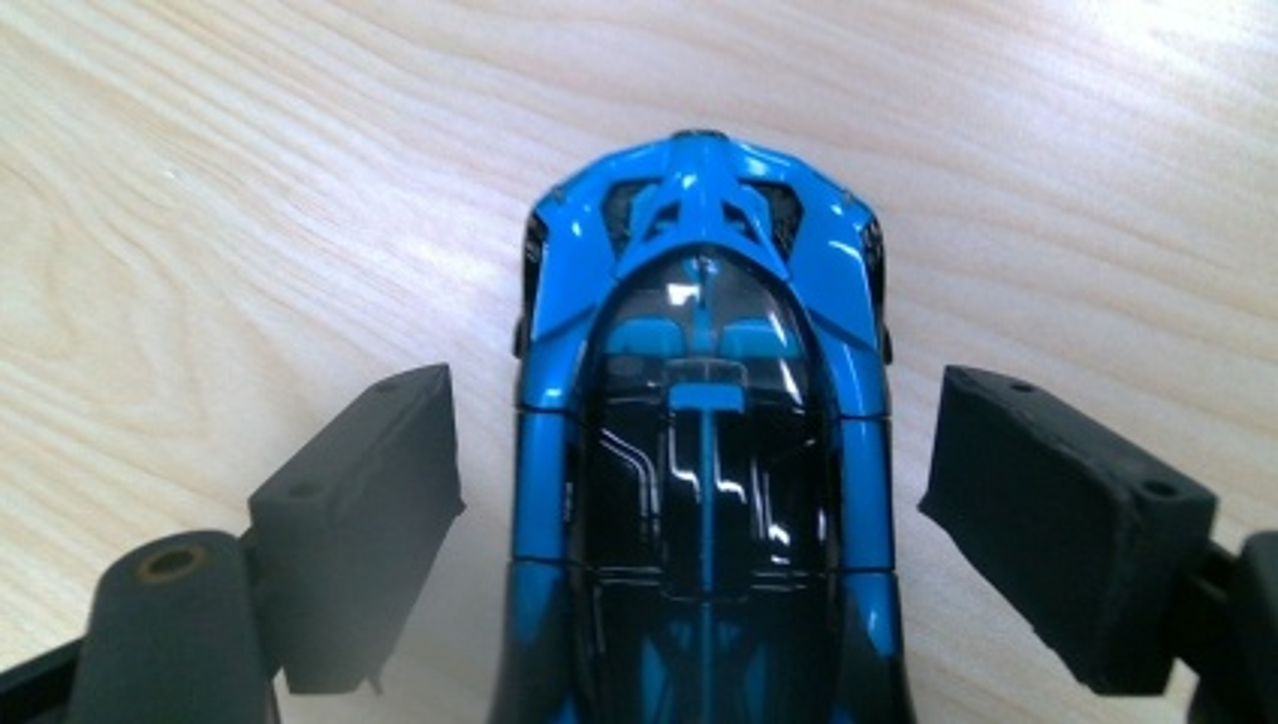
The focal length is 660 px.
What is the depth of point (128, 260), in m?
0.15
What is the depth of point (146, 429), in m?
0.14
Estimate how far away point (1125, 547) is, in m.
0.06
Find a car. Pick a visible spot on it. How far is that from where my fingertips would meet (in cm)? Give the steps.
Where the fingertips would meet: pixel (689, 399), depth ~ 11.2 cm
Car: pixel (703, 607), depth ~ 8.3 cm
Ahead = object depth - fingertip depth = 8.3 - 11.2 = -2.9 cm
Right of the fingertips ~ 0.0 cm
Down from the fingertips ~ 2.5 cm
Total distance = sqrt(ahead**2 + right**2 + down**2) = sqrt((-2.9)**2 + 0.0**2 + 2.5**2) = 3.8 cm
